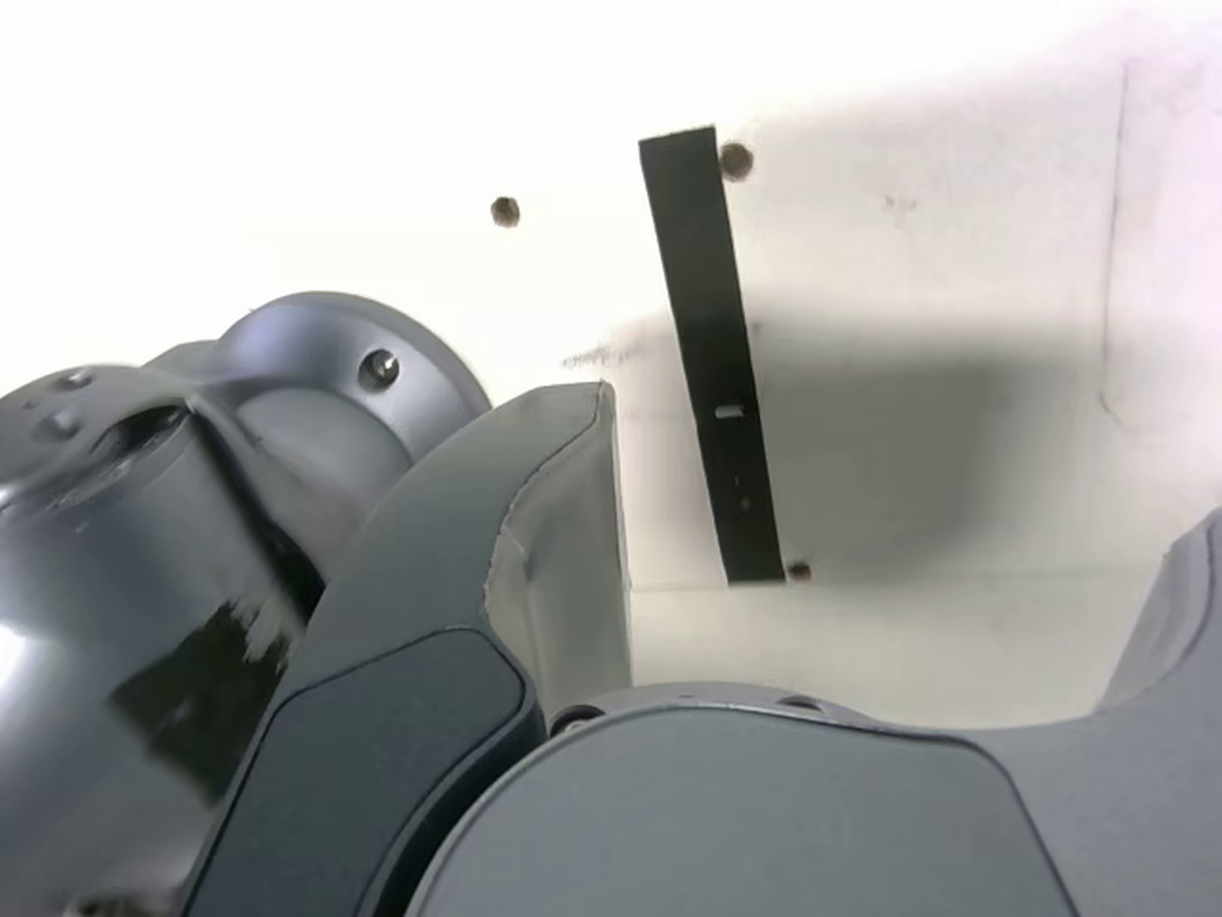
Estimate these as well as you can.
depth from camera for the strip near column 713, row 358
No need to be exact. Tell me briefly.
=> About 0.22 m.
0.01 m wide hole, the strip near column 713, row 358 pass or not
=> no
